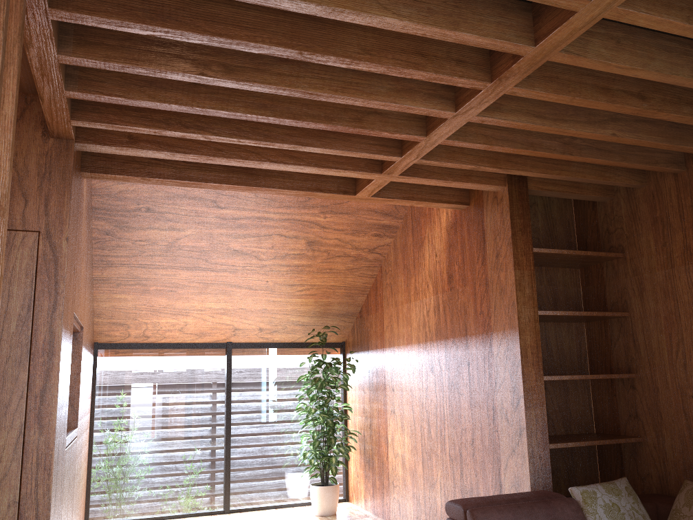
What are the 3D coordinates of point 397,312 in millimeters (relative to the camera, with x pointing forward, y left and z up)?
(5084, -428, -439)

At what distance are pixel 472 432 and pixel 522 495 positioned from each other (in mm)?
810

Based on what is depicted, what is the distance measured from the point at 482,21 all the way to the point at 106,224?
10.9 ft

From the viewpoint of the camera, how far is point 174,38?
204cm

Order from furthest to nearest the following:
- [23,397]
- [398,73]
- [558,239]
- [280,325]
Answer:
[280,325], [558,239], [23,397], [398,73]

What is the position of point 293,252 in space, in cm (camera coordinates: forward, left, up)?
(511, 44, 6)

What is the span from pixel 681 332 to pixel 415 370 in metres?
1.93

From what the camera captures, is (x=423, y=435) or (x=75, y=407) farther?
(x=423, y=435)

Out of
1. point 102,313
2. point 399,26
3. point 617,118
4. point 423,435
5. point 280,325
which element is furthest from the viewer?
point 280,325

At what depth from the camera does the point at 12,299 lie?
2647 mm

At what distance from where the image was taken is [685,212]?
3.45 metres

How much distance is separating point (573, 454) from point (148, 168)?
3.17 meters

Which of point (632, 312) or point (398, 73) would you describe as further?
point (632, 312)

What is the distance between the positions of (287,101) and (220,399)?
12.5 ft

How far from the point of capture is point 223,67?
2.32m

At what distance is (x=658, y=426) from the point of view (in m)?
3.56

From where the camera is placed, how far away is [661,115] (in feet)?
8.89

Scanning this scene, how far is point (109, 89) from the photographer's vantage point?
96.2 inches

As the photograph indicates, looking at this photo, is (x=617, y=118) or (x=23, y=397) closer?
(x=23, y=397)

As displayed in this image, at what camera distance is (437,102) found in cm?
263

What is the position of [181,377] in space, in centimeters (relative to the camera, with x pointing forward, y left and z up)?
(570, 154, -110)

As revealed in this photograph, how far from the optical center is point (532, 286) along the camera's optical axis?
358cm

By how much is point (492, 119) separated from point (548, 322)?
6.05 feet
